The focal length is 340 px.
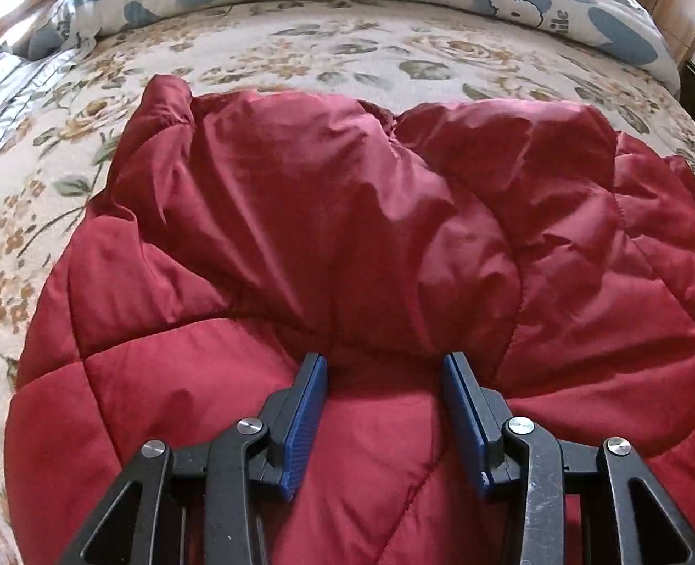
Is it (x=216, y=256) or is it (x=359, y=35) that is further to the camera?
(x=359, y=35)

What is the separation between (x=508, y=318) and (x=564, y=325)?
1.01 inches

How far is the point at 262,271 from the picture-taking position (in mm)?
130

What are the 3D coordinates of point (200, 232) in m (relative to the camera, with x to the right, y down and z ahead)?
(-0.061, -0.020, 0.132)

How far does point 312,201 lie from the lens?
138 millimetres

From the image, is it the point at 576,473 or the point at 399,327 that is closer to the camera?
the point at 576,473

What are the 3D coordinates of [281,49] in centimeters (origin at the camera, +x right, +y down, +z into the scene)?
(-12.4, -40.0, 48.8)

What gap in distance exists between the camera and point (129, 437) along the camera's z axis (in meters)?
0.09

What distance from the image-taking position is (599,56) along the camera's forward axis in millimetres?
649

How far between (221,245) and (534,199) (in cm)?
15.0

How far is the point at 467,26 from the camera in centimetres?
60.9

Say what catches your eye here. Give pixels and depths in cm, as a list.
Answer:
- red quilted jacket [357, 252]: 13.4 cm
- floral bedspread [324, 44]: 50.1 cm

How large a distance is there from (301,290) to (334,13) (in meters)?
0.77

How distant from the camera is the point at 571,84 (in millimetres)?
498

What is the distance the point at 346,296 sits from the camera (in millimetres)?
132

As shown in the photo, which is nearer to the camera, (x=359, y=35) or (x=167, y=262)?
(x=167, y=262)

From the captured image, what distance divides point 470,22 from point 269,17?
1.583 ft

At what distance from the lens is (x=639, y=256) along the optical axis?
0.13 meters
